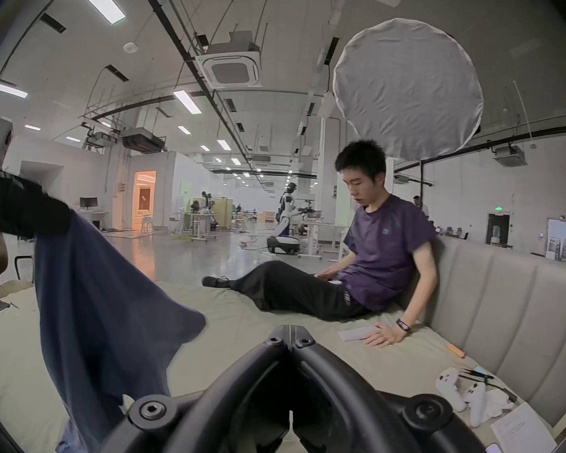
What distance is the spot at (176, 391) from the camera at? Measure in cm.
30.3 centimeters
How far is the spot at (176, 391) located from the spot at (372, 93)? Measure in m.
1.435 meters
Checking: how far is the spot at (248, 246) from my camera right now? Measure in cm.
479.9 centimeters
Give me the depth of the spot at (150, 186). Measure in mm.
5970 millimeters
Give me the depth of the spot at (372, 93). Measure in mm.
876 millimeters
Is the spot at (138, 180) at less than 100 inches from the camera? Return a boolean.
False
